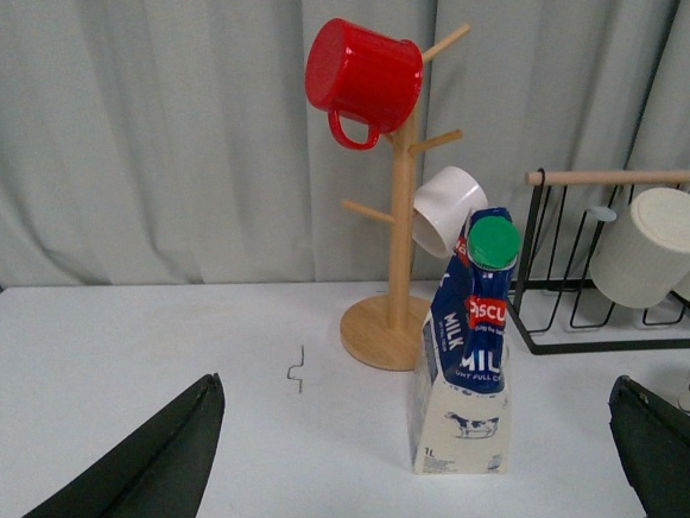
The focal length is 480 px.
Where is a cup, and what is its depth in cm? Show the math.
Pixel: (362, 79)
Endpoints: (341, 144), (377, 33)
Apparent span = sqrt((377 - 341)^2 + (144 - 33)^2) = 117 px
Physical span ≈ 8.3 cm
Depth = focal length * physical span / apparent span = 480 * 8.3 / 117 = 34.1 cm
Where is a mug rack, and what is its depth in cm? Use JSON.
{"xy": [597, 338], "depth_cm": 52.5}
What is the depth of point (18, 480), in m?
0.373
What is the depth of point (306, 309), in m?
0.577
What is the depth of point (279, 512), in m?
0.349
